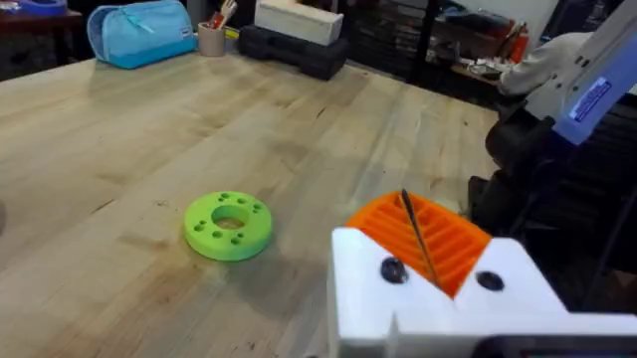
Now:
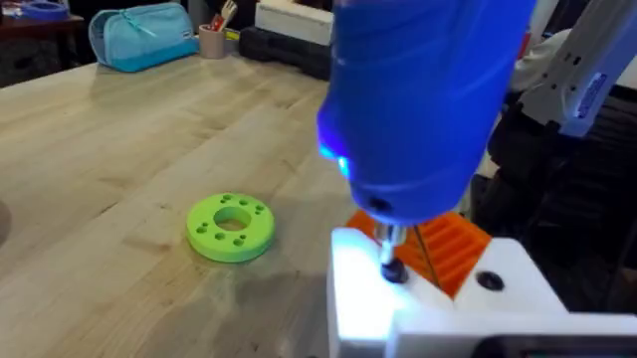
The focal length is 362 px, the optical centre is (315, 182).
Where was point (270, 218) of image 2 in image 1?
[268, 216]
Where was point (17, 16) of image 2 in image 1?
[14, 11]
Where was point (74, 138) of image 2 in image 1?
[71, 134]
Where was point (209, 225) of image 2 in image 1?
[206, 223]
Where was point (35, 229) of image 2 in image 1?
[30, 225]
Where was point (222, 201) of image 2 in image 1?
[220, 199]
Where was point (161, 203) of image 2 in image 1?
[159, 200]
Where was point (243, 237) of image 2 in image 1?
[240, 235]
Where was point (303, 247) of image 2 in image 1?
[300, 246]
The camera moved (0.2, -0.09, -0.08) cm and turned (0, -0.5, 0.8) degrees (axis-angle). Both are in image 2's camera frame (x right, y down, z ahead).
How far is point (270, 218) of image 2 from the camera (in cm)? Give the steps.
Match in image 1: (268, 216)
Lens distortion: small
Without the rotation = (268, 216) rotated by (0, 0.5, -0.8) degrees = (272, 217)
Parallax in x = 272 - 270 = 2 px, too small to triangulate
Depth ≈ 38.5 cm
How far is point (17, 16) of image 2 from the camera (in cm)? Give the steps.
Match in image 1: (14, 11)
Lens distortion: small
Without the rotation = (14, 11) rotated by (0, 0.5, -0.8) degrees = (17, 16)
Parallax in x = 17 - 17 = 0 px, too small to triangulate
Depth ≈ 107.8 cm
